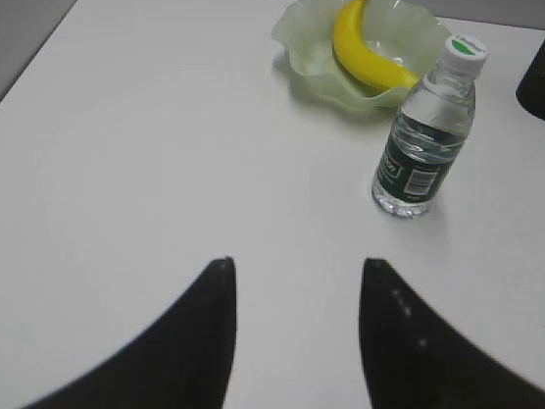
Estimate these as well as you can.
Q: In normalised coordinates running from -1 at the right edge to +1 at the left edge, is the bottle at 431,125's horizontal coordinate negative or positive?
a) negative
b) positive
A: a) negative
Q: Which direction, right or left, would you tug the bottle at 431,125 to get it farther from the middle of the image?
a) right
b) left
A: a) right
